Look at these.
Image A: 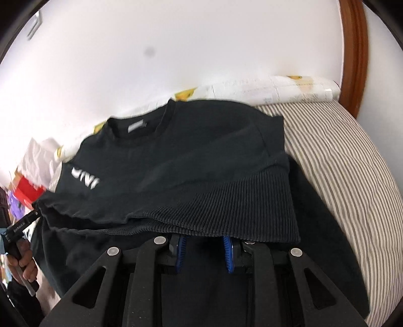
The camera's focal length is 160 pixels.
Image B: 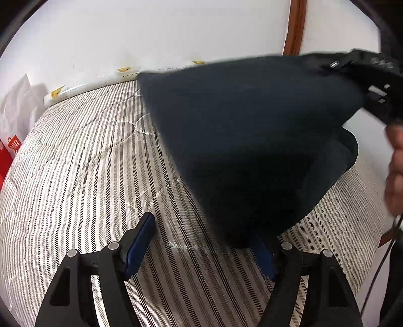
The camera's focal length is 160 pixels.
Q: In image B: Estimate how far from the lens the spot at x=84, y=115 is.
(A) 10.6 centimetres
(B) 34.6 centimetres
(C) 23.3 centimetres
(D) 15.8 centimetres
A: C
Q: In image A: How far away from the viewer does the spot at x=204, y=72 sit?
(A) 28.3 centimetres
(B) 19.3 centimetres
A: A
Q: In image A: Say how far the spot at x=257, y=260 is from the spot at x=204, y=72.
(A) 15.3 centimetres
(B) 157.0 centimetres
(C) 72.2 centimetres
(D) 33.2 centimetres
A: D
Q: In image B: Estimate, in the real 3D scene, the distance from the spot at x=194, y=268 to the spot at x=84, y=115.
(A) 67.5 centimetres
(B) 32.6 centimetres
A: B
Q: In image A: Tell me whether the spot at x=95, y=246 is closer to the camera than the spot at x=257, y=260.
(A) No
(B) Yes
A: A
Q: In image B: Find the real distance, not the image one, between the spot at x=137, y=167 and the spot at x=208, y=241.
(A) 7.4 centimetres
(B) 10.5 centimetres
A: B
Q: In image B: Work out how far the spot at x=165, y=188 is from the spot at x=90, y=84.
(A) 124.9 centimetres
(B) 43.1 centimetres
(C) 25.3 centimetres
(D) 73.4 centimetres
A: B
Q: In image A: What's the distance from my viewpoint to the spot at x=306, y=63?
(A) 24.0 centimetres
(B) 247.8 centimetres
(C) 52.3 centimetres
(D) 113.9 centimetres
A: A
